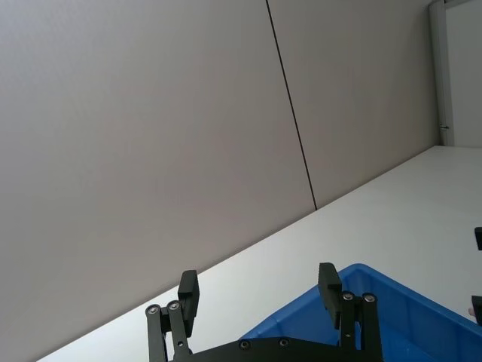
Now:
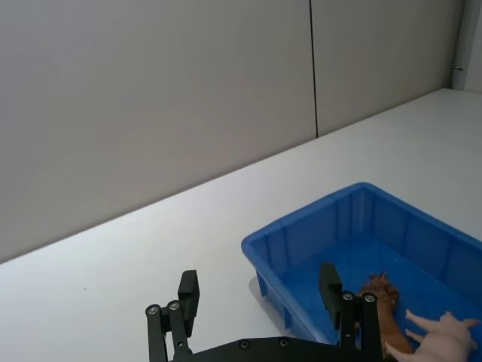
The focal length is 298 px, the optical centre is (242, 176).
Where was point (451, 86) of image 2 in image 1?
[442, 143]
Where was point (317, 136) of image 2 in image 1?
[316, 208]
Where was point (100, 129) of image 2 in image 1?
[99, 230]
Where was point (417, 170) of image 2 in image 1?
[419, 237]
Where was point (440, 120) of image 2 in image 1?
[437, 179]
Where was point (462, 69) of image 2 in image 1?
[448, 127]
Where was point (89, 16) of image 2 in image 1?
[88, 132]
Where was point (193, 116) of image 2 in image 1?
[189, 206]
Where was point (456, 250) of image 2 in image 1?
[465, 340]
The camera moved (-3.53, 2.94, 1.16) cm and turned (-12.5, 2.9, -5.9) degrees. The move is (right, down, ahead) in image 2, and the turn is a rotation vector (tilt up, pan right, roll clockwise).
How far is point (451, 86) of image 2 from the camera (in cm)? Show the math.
In image 1: (442, 143)
Lens distortion: small
Corrected for the turn = (442, 143) rotated by (12.5, -2.9, 5.9) degrees = (434, 98)
Shift in x = 434 − 451 = -17 px
Pixels from centre = 434 − 242 = 192 px
Depth = (focal length × move right − pixels from centre × move ahead) ÷ shift = (298 × (-3.53) − 192 × 1.16) ÷ (-17) = (-1051.94 − 222.72) ÷ (-17) = -1274.66 ÷ (-17) = 75.0 cm
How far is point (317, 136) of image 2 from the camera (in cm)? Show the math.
In image 1: (316, 208)
Lens distortion: small
Corrected for the turn = (316, 208) rotated by (12.5, -2.9, 5.9) degrees = (300, 149)
Shift in x = 300 − 317 = -17 px
Pixels from centre = 300 − 242 = 58 px
Depth = (focal length × move right − pixels from centre × move ahead) ÷ shift = (298 × (-3.53) − 58 × 1.16) ÷ (-17) = (-1051.94 − 67.28) ÷ (-17) = -1119.22 ÷ (-17) = 65.8 cm
